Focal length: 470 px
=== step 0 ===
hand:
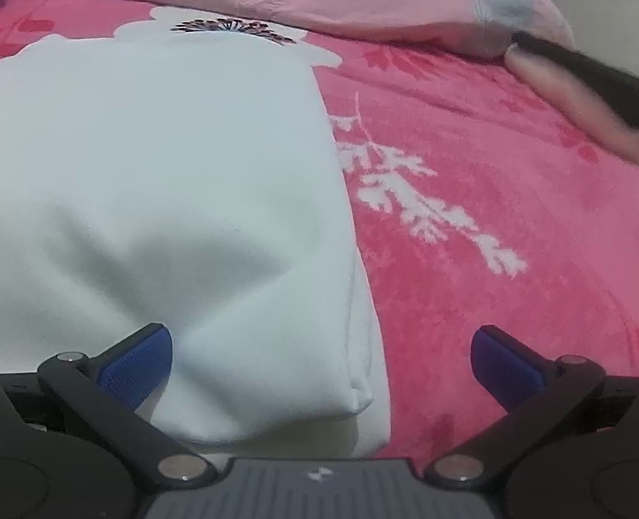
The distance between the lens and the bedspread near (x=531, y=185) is 33.4 centimeters.
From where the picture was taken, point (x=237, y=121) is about 21.6 centimeters away.
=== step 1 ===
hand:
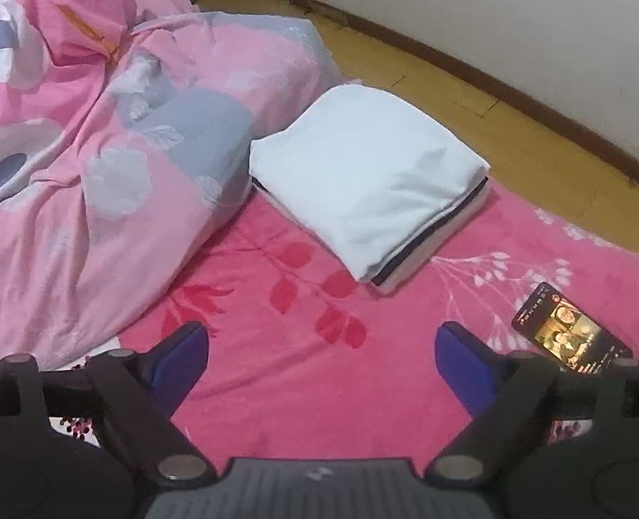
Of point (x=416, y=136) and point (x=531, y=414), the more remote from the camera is point (x=416, y=136).
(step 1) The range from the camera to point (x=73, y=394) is 8.1 centimeters.
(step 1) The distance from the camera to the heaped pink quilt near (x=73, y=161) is 64.1 centimeters.
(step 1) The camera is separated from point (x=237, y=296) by 67.6 centimeters.
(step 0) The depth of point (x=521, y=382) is 10.2 centimeters.
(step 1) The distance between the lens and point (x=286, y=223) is 72.1 centimeters.
